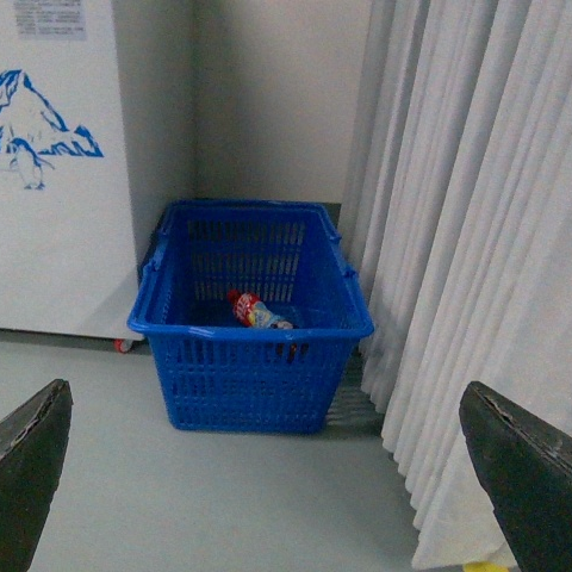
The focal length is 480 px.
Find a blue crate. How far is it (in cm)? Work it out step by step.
Position in the image: (231, 375)
Opposite edges: (131, 314), (370, 318)
Size in pixels = sqrt((370 - 131)^2 + (318 - 314)^2) = 239 px
Physical size: about 33.7 cm
Depth = focal length * physical size / size in pixels = 480 * 33.7 / 239 = 67.7 cm
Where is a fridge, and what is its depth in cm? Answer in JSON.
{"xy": [17, 131], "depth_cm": 72.4}
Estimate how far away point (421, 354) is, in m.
0.65
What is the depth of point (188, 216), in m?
1.00
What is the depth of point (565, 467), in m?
0.07
